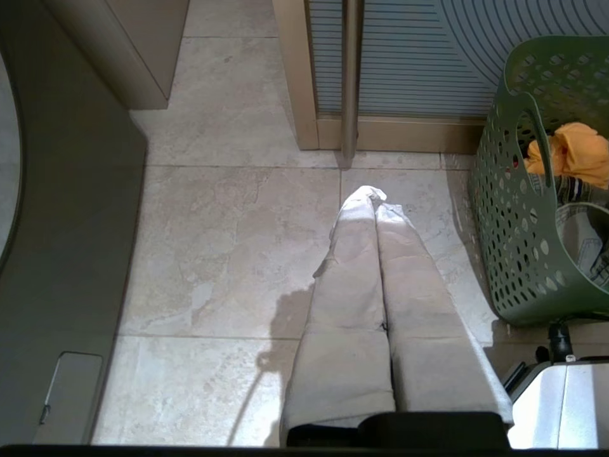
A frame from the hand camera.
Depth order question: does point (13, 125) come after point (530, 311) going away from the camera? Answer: No.
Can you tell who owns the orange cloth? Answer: No, I can't tell who owns it just from looking at it.
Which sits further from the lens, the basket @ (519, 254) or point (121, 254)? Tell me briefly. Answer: Point (121, 254).
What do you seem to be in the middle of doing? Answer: I seem to be doing the laundry, with my gripper over the floor between a washing machine and a basket of clothes.
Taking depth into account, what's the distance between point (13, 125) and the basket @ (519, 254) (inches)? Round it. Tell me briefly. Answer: It comes to 26 inches.
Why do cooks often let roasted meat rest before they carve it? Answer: Resting helps the meat hold on to its juices, so less runs out when it's cut.
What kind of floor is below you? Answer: It's a floor of large, pale beige stone-look tiles.
